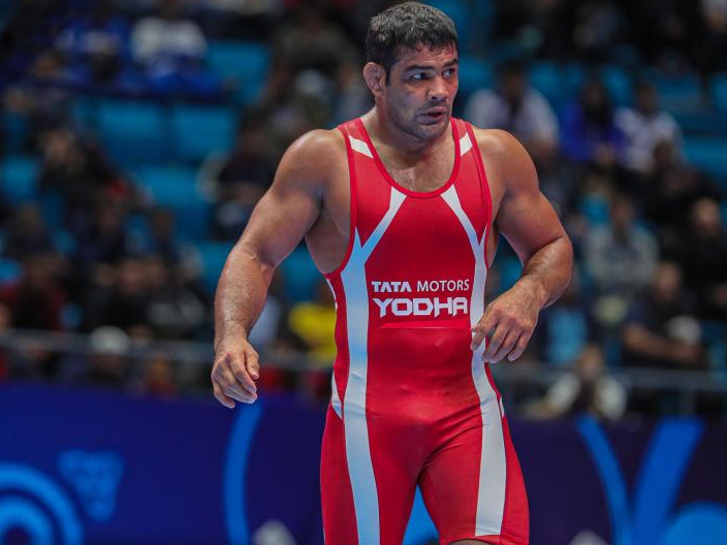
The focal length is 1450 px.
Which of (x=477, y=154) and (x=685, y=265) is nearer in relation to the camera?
(x=477, y=154)

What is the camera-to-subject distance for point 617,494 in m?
11.3

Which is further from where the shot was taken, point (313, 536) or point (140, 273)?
point (140, 273)

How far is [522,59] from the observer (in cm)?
1635

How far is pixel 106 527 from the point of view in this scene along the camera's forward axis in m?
10.7

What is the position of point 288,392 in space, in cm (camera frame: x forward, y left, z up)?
(1183, 61, -98)

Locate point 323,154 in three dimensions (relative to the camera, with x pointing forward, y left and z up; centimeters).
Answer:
(593, 16, 48)

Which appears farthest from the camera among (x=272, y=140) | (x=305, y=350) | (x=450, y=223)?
(x=272, y=140)

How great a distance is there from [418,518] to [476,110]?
5940 mm

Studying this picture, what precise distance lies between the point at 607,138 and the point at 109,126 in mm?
5623

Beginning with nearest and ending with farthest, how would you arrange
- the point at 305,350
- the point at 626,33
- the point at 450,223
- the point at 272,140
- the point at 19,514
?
the point at 450,223 → the point at 19,514 → the point at 305,350 → the point at 272,140 → the point at 626,33

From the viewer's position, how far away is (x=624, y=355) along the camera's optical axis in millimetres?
13123

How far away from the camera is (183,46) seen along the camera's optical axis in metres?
16.3

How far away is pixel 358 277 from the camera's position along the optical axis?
593cm

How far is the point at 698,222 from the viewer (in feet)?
47.6

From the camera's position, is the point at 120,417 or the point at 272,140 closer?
the point at 120,417

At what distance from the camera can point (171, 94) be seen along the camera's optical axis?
12.8 meters

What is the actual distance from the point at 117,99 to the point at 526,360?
6662 millimetres

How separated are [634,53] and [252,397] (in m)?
13.9

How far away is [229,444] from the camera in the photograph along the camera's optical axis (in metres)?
11.1

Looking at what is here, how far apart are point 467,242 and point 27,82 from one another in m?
5.50

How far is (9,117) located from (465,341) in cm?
1138

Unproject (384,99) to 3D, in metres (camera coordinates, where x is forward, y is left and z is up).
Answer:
(5.99, -0.09, 0.71)
